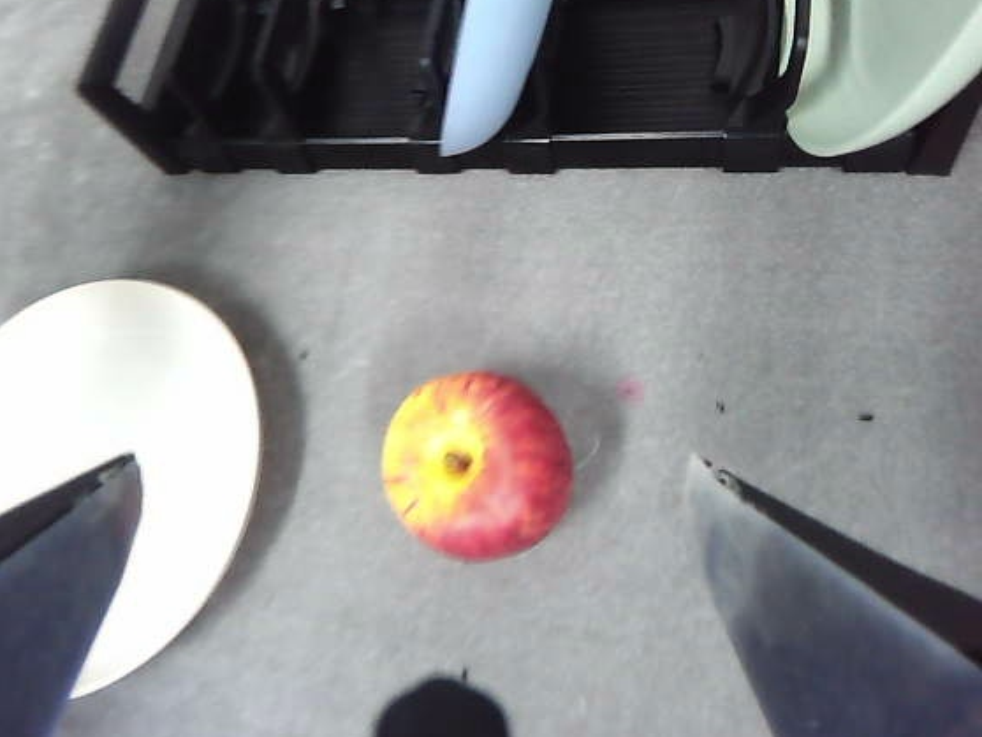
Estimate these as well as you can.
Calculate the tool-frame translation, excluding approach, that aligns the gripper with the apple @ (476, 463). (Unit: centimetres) 1.6 right, 8.1 down
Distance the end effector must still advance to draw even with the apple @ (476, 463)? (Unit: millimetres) 136
